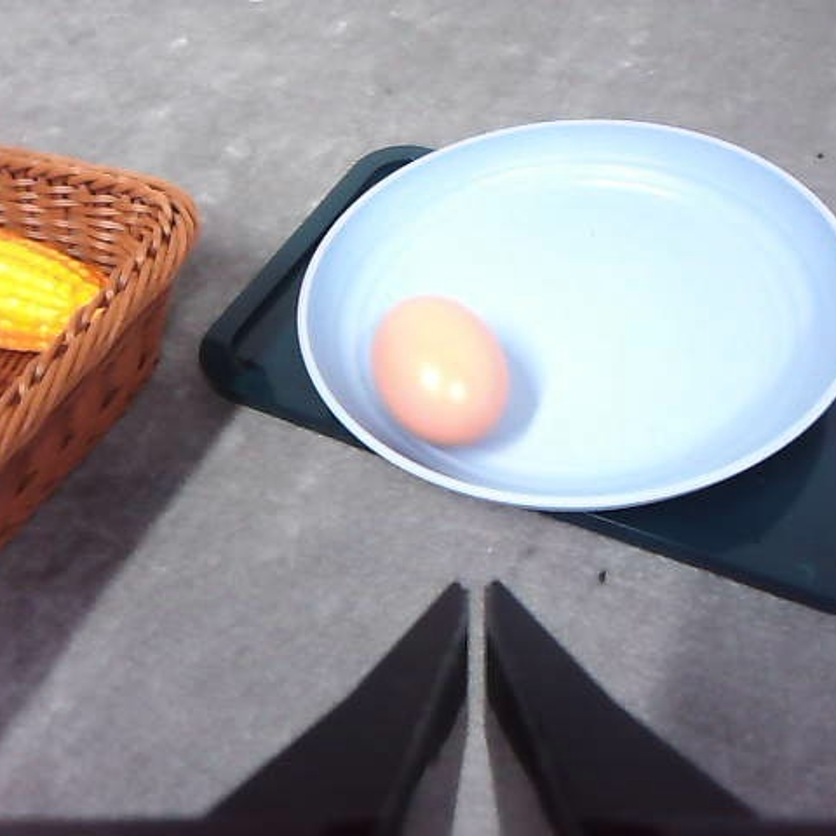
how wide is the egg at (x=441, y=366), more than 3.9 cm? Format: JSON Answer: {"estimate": true}
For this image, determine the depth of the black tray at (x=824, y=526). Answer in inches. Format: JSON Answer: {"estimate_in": 9.6}
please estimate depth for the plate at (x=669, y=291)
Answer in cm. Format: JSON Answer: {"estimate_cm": 30.5}
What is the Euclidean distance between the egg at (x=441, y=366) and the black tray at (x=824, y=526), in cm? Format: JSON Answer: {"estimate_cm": 12.8}
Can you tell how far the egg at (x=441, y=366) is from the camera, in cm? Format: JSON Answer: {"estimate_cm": 24.9}
